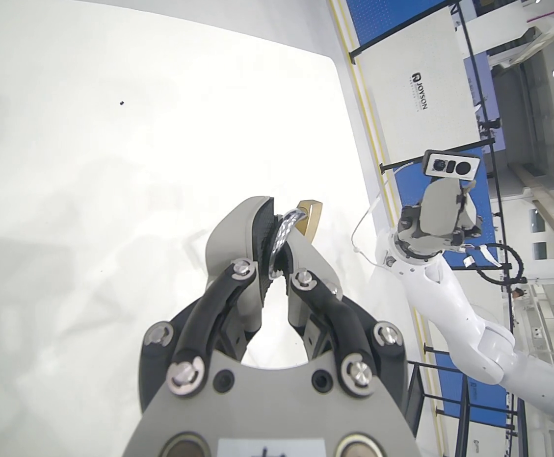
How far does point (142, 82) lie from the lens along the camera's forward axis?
0.216 meters

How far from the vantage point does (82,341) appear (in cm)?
17.3

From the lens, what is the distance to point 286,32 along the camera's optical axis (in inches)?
66.79

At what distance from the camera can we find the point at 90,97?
18.2cm

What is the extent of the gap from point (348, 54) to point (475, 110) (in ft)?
5.062

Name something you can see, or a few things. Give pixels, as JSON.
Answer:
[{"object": "lock", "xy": [311, 215]}]

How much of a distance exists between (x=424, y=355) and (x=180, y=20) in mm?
5455

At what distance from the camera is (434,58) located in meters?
2.286

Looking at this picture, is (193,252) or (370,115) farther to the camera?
(370,115)

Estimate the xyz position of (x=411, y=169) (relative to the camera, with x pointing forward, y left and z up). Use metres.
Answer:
(2.940, -1.725, 0.750)

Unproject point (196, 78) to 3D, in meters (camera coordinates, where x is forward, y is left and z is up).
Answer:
(0.264, 0.095, 0.176)

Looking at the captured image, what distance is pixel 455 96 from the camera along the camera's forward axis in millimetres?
2330

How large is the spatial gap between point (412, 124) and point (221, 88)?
3.125m

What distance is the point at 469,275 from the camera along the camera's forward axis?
3.039 metres

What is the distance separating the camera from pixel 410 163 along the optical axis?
2.852 metres

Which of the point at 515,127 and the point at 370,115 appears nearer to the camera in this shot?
the point at 370,115

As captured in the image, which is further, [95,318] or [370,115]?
[370,115]

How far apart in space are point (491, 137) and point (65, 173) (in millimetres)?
3360
